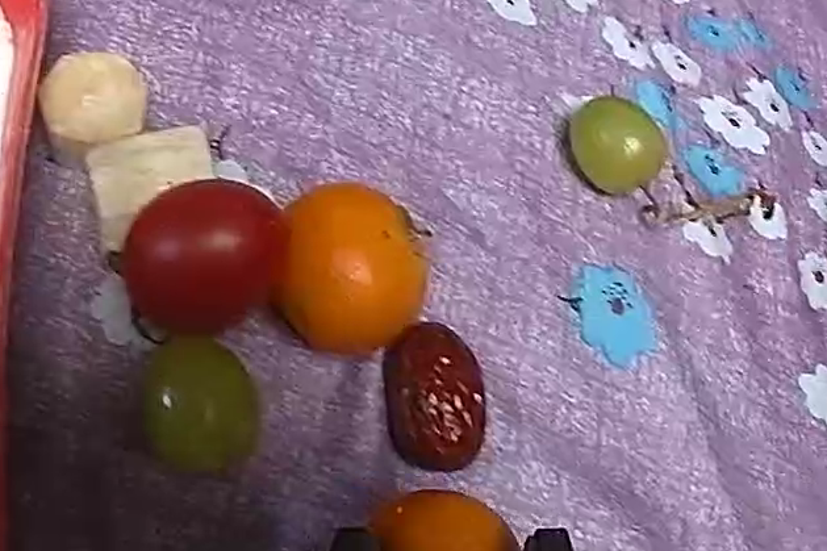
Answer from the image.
Comparing the red tomato near (x=208, y=241) with the dark wrinkled date near (x=434, y=378), the object at greater depth is the dark wrinkled date.
The real-world width of the dark wrinkled date near (x=434, y=378) is close to 0.021 m.
The picture puts the small orange near (x=354, y=276) at a depth of 0.156 m.
The estimated length of the dark wrinkled date near (x=434, y=378) is 0.031 m.
